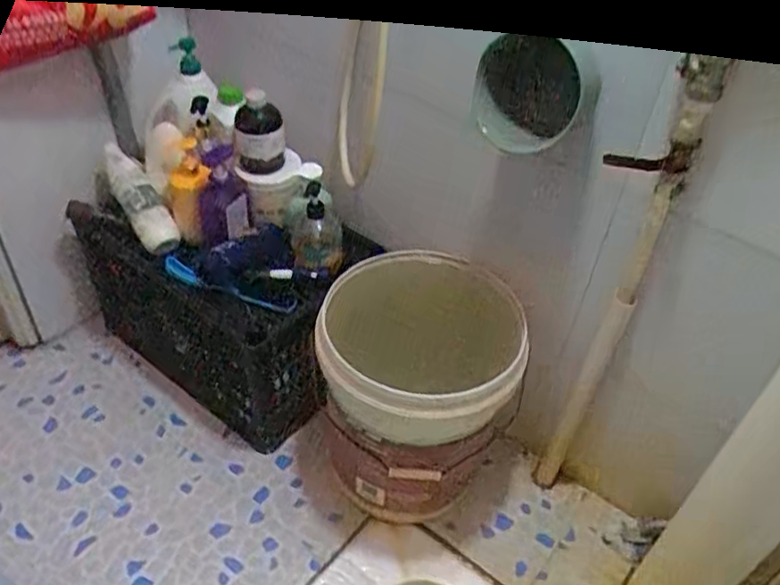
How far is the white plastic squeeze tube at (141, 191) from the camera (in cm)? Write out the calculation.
Edge pixels: (105, 144), (169, 252)
Real size ≈ 22.2 cm
Apparent size = √((169 − 105)² + (252 − 144)²) = 126 px
Focal length ≈ 660 px
Distance from the camera = focal length × real size ÷ apparent size = 660 × 22.2 ÷ 126 = 116.3 cm
